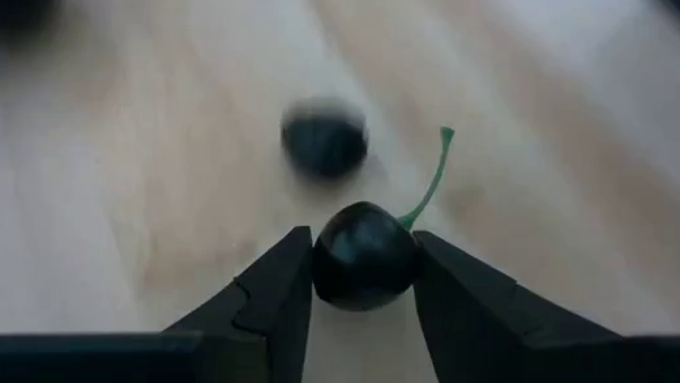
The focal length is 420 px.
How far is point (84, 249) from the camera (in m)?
0.12
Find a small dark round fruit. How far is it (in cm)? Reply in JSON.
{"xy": [364, 267], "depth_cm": 9.1}
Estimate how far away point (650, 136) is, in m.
0.15
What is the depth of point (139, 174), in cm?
12.6
